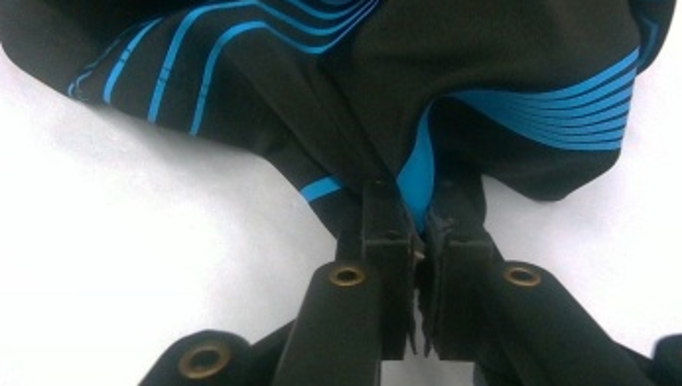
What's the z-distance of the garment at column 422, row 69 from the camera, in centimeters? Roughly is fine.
~8 cm
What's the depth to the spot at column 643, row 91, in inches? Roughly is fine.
~7 in
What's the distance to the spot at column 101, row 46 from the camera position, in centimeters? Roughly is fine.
~10 cm
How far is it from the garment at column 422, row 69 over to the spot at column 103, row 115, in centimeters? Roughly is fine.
~10 cm
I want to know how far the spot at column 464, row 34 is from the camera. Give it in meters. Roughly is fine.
~0.07 m
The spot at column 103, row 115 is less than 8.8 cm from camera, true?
no
